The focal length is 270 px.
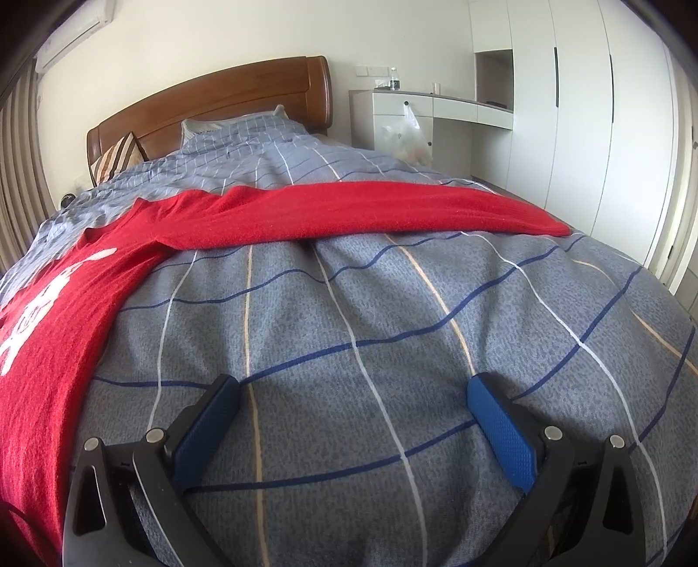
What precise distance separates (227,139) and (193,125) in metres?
0.353

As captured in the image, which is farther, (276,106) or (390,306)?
(276,106)

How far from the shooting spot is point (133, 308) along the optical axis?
0.120 meters

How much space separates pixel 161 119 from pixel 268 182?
167.3cm

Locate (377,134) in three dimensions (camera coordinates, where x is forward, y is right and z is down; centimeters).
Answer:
(132.2, 13.9, -94.3)

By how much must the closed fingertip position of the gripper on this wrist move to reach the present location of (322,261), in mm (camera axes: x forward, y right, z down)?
(25, -19, -58)

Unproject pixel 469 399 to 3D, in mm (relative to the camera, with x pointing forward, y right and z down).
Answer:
(84, 41, 36)

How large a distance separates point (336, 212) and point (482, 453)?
0.548ft

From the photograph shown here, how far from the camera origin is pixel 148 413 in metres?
0.072

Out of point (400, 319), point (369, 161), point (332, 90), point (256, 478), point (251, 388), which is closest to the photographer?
point (256, 478)

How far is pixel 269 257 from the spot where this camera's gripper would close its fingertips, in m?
0.084

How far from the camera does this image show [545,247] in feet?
0.423

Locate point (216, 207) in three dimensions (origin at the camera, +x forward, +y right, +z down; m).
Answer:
(0.240, -0.141, -0.095)

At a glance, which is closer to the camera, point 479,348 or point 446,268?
point 479,348

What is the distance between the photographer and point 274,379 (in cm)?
9.0

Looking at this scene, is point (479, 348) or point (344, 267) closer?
point (479, 348)

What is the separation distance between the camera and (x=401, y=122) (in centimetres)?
129.7

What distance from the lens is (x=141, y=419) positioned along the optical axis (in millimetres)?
70

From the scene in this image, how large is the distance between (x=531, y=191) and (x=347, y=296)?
6.856ft

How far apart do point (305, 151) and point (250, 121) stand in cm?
115.7

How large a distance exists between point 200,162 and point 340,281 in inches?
39.73

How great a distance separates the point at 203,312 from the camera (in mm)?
117

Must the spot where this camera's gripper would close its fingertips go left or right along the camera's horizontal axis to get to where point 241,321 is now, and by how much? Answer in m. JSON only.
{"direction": "left", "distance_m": 0.051}

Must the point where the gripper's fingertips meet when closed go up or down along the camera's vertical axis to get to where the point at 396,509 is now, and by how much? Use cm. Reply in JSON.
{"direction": "down", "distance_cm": 2.0}

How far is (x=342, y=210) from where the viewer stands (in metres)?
0.184

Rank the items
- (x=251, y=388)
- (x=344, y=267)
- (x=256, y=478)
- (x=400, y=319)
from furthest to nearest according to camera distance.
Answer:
(x=344, y=267), (x=400, y=319), (x=251, y=388), (x=256, y=478)

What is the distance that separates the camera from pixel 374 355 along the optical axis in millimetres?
95
